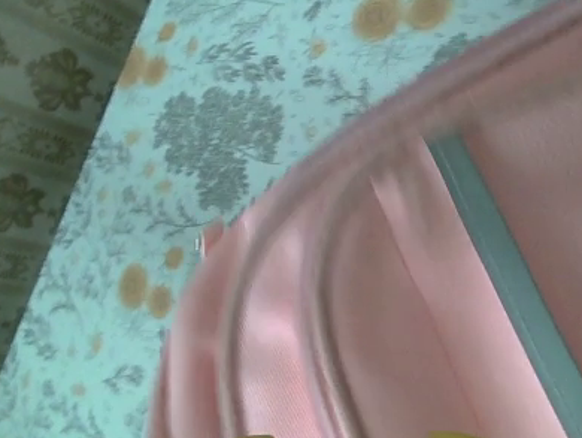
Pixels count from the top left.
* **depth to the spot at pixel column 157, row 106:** 55.4 cm
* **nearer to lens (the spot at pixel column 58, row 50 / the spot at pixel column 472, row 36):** The spot at pixel column 472, row 36
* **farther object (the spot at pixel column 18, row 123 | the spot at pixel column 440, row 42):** The spot at pixel column 18, row 123
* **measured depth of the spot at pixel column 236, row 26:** 50.9 cm
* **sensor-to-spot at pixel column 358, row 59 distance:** 41.9 cm
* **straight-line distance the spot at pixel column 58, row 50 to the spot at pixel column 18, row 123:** 8.6 cm
